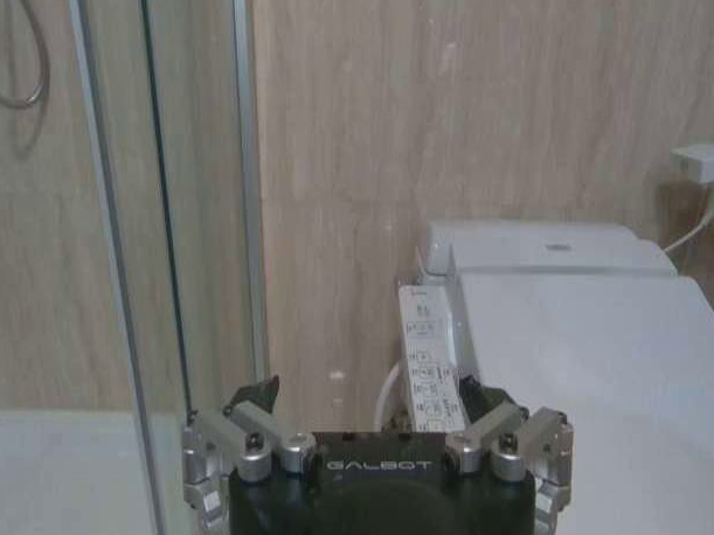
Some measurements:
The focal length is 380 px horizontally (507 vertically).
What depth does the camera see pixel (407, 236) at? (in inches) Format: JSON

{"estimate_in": 33.8}

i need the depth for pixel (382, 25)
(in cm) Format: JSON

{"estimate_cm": 78.1}

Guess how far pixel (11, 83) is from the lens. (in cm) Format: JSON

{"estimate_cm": 77.8}

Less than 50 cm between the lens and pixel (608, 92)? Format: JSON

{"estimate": false}

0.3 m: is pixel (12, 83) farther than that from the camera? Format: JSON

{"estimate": true}

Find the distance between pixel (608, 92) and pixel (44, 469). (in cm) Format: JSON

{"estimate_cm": 139.8}

